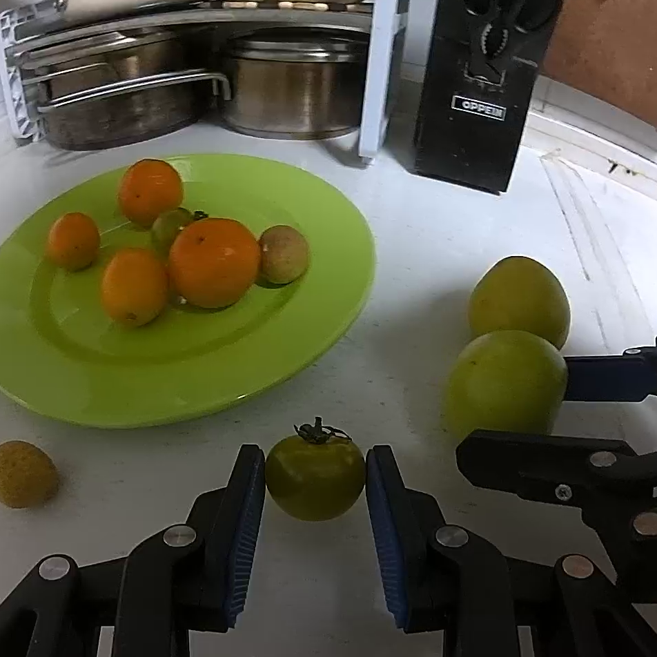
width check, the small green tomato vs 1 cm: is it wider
yep
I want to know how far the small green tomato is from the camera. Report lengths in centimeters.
Roughly 11.2 cm.
